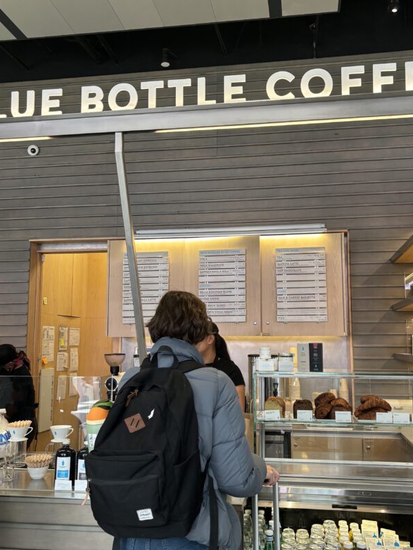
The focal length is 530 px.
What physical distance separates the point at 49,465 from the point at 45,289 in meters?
4.14

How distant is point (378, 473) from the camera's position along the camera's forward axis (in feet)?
7.34

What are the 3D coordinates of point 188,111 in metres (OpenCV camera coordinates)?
(-0.07, -0.65, 2.12)

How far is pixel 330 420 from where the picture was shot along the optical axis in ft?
7.36

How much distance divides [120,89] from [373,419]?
1.79 metres

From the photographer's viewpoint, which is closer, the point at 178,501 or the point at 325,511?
the point at 178,501

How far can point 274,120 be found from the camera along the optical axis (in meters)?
2.04

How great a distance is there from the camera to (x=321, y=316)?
495cm

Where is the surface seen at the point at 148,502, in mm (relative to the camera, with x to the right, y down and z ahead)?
(-152, 600, 1415)

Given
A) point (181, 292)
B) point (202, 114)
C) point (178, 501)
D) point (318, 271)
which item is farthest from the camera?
point (318, 271)

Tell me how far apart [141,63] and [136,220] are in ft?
5.85

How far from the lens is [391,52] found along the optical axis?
17.3 ft

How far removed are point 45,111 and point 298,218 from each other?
10.9 feet

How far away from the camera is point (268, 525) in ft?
7.21

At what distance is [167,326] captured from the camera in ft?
5.46

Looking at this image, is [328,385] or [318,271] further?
[318,271]

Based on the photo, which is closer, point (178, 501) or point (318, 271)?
point (178, 501)

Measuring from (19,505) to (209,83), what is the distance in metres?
2.28

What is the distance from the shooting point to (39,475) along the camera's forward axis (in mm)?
2369

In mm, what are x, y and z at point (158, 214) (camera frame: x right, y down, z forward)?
(-494, -629, 5599)

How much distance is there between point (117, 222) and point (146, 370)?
426cm

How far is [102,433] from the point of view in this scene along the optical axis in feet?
4.92

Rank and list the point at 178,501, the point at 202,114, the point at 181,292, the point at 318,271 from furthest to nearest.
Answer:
the point at 318,271 → the point at 202,114 → the point at 181,292 → the point at 178,501
